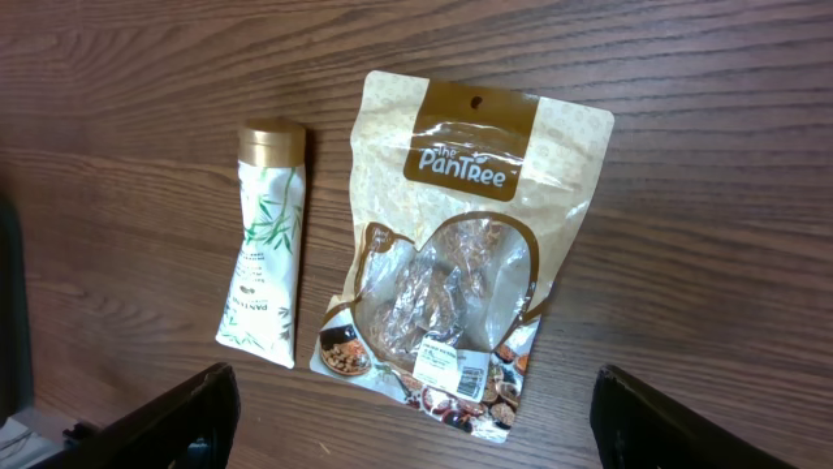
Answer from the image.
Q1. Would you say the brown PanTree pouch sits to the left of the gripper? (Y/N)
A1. N

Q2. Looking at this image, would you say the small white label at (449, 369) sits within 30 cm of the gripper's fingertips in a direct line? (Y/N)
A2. Y

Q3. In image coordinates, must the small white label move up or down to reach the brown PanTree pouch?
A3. up

